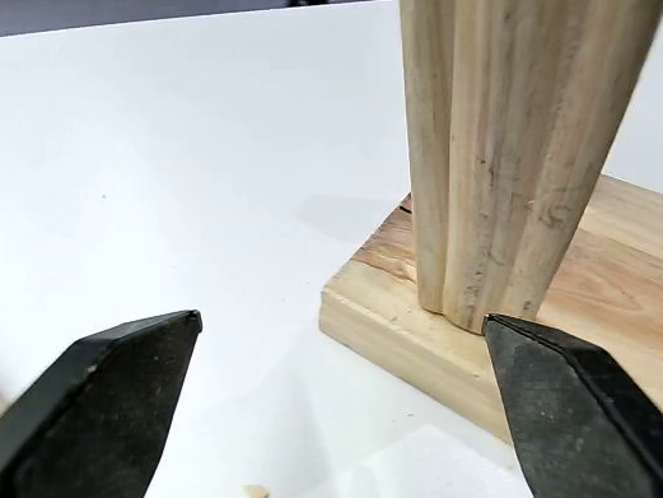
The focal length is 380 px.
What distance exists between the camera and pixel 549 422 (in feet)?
0.212

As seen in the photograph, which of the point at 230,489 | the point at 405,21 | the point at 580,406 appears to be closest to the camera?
the point at 580,406

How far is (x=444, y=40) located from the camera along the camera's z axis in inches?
3.20

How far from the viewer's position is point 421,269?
132mm

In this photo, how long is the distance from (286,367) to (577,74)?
0.416 feet

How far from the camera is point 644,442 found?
4.8cm

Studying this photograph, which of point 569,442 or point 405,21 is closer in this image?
point 569,442

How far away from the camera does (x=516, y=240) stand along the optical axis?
0.325 feet

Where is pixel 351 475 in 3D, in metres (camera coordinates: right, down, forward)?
(0.007, 0.076, 0.121)

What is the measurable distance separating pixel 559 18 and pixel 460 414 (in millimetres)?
123

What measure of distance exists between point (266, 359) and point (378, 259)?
0.202ft

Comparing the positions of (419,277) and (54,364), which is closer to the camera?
(54,364)

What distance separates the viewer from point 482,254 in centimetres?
10.7

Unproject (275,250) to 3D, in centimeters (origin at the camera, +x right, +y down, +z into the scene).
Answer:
(-2.7, 0.1, 18.8)

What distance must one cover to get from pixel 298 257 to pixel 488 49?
0.126 m

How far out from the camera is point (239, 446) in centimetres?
12.9

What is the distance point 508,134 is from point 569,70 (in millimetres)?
15

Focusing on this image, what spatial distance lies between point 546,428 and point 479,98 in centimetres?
6.6

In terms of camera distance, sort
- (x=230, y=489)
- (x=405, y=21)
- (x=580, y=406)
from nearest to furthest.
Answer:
1. (x=580, y=406)
2. (x=405, y=21)
3. (x=230, y=489)

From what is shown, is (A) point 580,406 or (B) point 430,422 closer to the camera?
(A) point 580,406

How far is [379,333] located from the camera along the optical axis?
14.4 centimetres

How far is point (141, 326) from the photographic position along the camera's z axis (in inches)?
3.11

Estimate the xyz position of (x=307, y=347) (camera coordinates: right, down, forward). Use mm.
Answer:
(-10, 41, 156)
